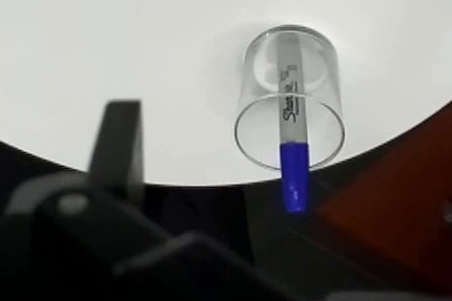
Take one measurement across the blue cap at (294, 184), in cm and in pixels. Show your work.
Real size ≈ 5.2 cm
Edge pixels: (294, 143), (294, 212)
Size in pixels = 212 - 143 = 69 px
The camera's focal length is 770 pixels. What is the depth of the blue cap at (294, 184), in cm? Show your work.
Depth = focal length × real size / size in pixels = 770 × 5.2 / 69 = 58.0 cm
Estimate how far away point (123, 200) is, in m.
0.12
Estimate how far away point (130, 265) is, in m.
0.09
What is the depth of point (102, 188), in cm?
12.3
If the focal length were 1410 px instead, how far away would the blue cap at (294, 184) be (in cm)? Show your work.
Depth = focal length × real size / size in pixels = 1410 × 5.2 / 69 = 106.3 cm
